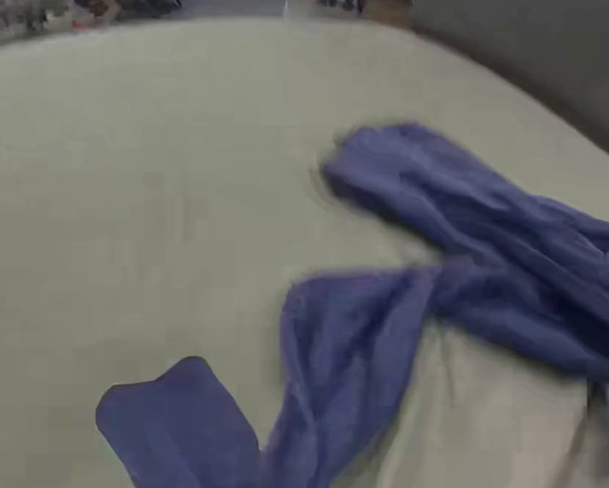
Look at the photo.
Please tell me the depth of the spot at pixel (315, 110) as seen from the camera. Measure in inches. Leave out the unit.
24

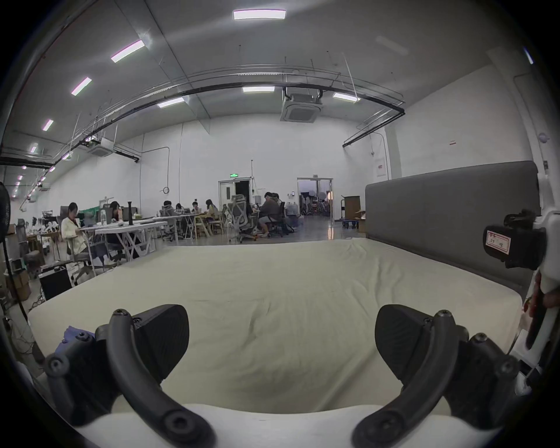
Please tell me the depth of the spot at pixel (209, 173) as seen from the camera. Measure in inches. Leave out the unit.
266

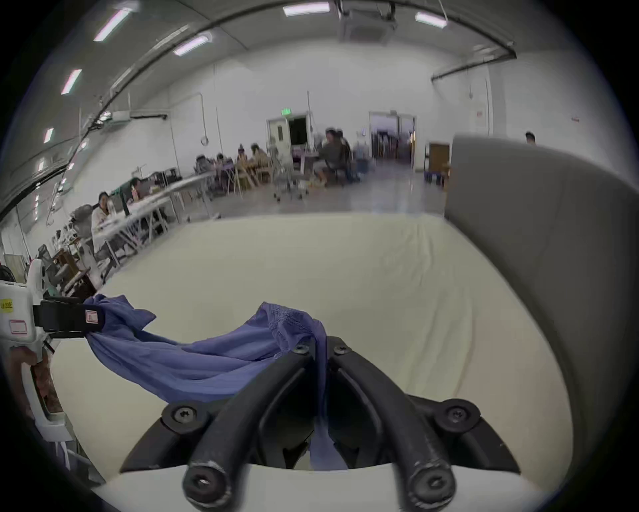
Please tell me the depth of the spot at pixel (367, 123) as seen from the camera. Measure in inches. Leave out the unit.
208

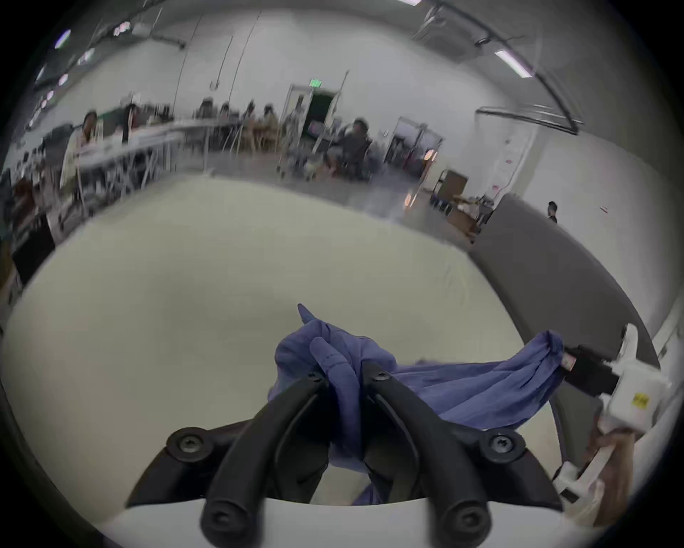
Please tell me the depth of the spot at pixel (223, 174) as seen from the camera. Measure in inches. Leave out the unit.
93

